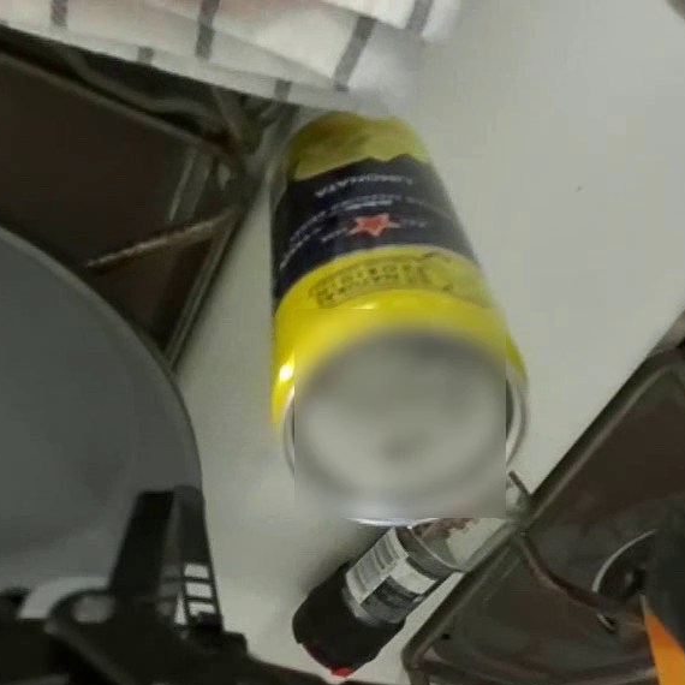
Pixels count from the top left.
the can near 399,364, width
Just about 5.2 cm.
